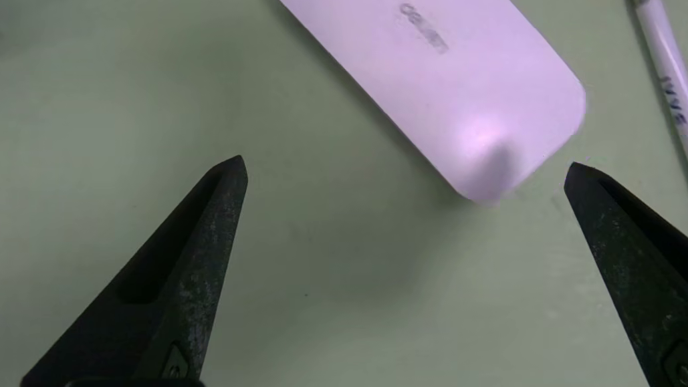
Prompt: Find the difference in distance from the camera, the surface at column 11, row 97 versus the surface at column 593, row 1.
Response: About 33 millimetres

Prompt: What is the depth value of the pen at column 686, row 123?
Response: About 161 millimetres

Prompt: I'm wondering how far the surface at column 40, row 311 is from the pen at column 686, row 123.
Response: About 289 millimetres

